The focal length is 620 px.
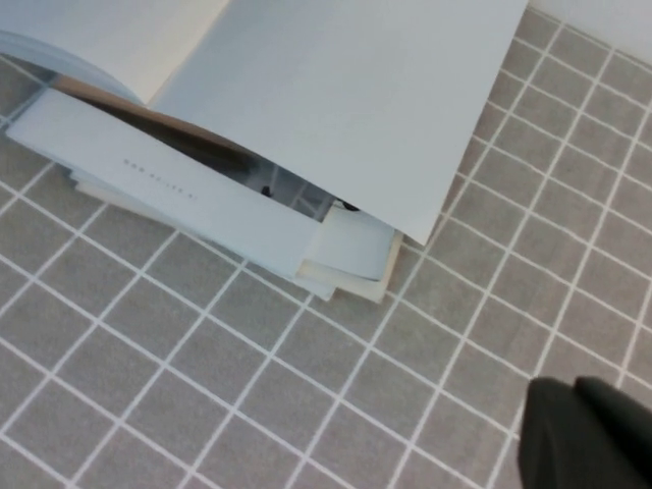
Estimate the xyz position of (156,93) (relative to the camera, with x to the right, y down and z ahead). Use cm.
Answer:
(-11.4, -11.2, 42.1)

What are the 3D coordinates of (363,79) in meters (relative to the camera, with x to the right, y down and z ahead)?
(0.028, -0.128, 0.447)

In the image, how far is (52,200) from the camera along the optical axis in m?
0.400

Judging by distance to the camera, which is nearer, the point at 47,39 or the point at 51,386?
the point at 51,386

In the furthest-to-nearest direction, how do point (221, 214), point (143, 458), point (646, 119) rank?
point (646, 119) > point (221, 214) > point (143, 458)

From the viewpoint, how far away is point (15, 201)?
39.6cm

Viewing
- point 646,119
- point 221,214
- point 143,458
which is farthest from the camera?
point 646,119

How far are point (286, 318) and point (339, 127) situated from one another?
0.139 metres

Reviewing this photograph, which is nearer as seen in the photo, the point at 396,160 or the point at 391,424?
the point at 391,424

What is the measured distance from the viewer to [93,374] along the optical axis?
0.354m

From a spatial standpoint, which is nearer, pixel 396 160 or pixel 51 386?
pixel 51 386

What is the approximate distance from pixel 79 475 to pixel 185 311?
0.106 m

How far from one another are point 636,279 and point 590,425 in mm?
384

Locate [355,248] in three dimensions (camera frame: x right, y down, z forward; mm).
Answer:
(20, -6, 405)

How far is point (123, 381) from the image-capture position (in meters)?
0.355

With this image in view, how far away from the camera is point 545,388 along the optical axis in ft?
0.357

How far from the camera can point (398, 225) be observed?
1.354ft

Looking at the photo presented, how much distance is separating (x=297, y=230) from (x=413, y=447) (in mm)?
152

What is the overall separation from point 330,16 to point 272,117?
0.101m

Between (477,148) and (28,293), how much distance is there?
1.075 ft

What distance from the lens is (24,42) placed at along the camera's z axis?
430 millimetres

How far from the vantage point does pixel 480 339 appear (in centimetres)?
39.8

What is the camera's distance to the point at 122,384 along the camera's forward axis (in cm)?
35.4
